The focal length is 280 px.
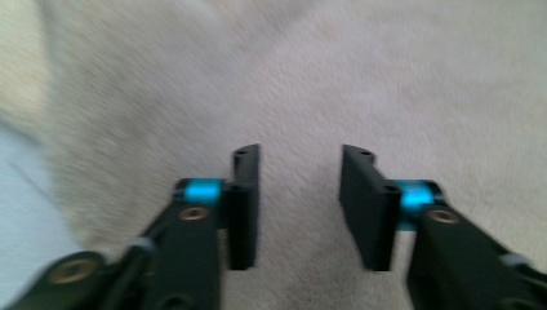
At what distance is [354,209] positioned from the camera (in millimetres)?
86

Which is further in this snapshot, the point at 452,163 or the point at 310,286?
the point at 452,163

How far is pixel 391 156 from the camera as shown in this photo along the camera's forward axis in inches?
4.91

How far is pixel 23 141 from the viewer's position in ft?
0.402

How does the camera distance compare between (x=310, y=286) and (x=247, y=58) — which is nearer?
(x=310, y=286)

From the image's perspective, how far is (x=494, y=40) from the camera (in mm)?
162

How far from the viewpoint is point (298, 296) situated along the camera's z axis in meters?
0.100

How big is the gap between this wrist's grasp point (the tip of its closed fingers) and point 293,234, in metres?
0.024

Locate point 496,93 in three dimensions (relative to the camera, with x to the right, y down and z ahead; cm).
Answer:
(11.6, -3.2, 14.4)

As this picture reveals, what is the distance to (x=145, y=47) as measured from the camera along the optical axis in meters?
0.148

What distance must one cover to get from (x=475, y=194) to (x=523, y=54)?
99 mm

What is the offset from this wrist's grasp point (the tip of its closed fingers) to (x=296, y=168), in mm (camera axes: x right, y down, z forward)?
(0, -2, 8)

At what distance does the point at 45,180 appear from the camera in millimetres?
115

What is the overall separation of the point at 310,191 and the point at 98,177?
0.089 metres

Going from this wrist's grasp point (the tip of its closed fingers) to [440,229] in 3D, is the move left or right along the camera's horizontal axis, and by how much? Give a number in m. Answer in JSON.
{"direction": "right", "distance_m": 0.029}

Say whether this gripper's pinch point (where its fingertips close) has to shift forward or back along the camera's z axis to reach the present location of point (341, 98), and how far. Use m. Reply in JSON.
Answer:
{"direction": "forward", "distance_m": 0.025}

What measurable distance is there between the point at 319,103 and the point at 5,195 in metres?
0.139

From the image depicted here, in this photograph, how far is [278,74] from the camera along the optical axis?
14.4 cm

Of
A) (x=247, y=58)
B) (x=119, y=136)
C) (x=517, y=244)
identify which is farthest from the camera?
(x=247, y=58)

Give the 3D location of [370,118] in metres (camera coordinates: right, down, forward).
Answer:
(0.047, -0.018, 0.134)

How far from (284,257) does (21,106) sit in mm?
139

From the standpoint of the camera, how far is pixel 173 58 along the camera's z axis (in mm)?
146

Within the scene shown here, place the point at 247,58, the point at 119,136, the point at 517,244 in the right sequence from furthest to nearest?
the point at 247,58 → the point at 119,136 → the point at 517,244

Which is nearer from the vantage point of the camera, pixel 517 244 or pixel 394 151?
pixel 517 244

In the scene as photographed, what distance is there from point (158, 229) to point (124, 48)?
0.118 meters

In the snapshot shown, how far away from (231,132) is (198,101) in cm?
2.4

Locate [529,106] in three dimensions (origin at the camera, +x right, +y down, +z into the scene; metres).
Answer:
(0.130, -0.025, 0.141)
